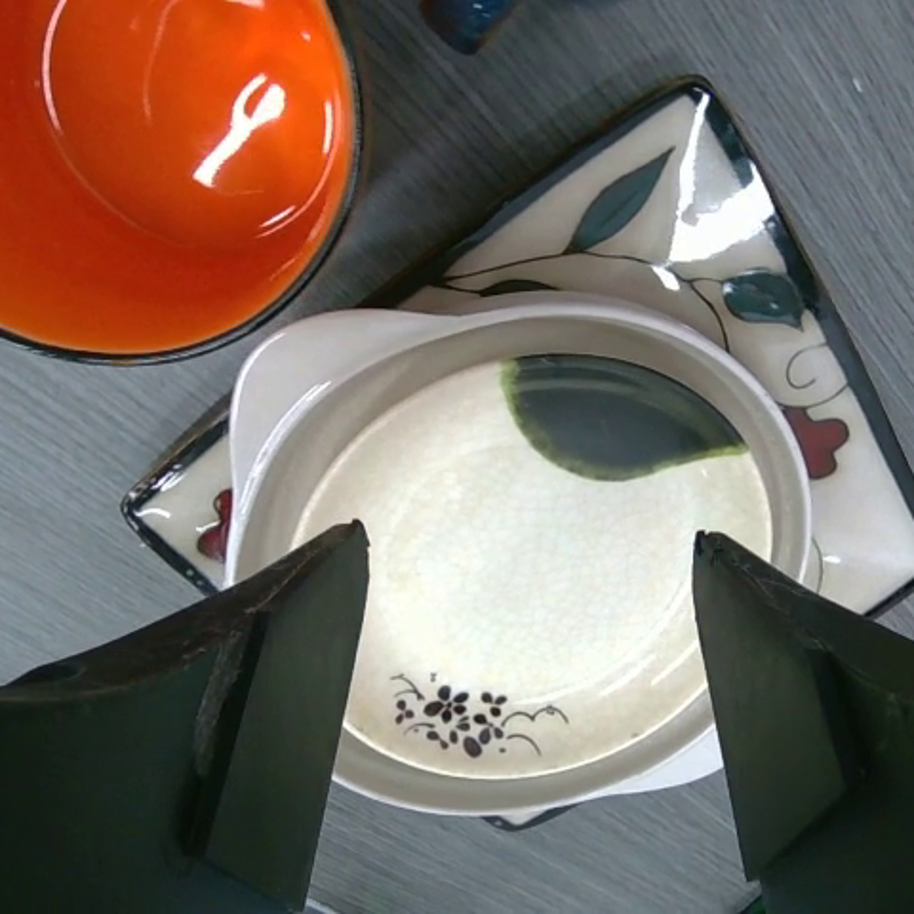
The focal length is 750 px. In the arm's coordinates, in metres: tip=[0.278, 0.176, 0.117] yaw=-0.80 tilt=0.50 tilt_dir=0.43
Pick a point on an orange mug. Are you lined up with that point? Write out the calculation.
Orange mug: at (147, 160)
Going straight down, the gripper lands at: (489, 424)
Offset right in the image ~ -0.084 m
Offset up in the image ~ 0.069 m
Image right, in the arm's axes = (cos(yaw), sin(yaw)) = (cos(-0.80), sin(-0.80)) = (0.697, -0.717)
Image up, in the arm's axes = (-sin(yaw), cos(yaw)) = (0.717, 0.697)
Move = offset right * image right + offset up * image up = -0.084 * (0.697, -0.717) + 0.069 * (0.717, 0.697) = (-0.009, 0.108) m
New position = tip + move = (0.278, 0.176) + (-0.009, 0.108) = (0.269, 0.284) m
Length of the move = sqrt((-0.009)**2 + 0.108**2) = 0.108 m
Lined up (within 0.02 m)? 0.108 >= 0.02, so no
